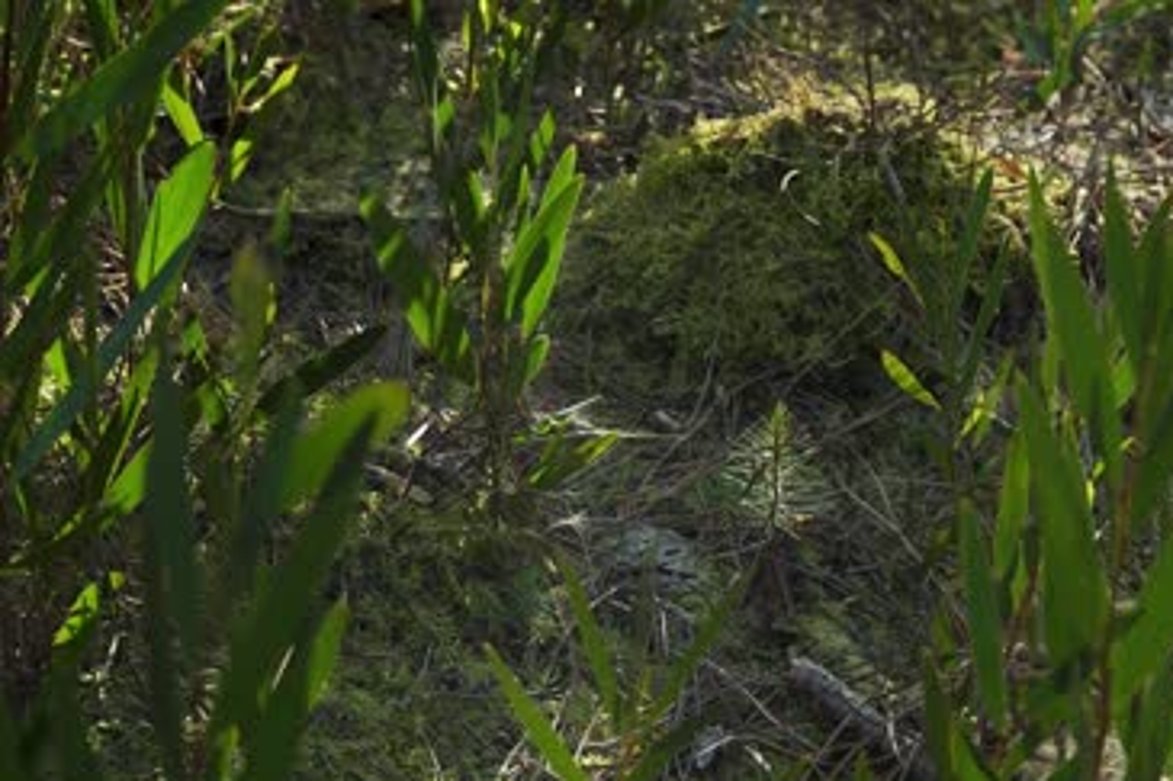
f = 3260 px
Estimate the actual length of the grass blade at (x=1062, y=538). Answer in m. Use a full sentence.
Tip to tip, the grass blade at (x=1062, y=538) measures about 0.11 m.

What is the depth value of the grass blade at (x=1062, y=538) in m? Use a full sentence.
The grass blade at (x=1062, y=538) has a depth from the camera of 1.27 m.

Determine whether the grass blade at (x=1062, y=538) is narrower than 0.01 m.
No

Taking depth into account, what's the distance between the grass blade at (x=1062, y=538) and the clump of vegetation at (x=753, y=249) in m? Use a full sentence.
The distance from the grass blade at (x=1062, y=538) to the clump of vegetation at (x=753, y=249) is 1.00 m.

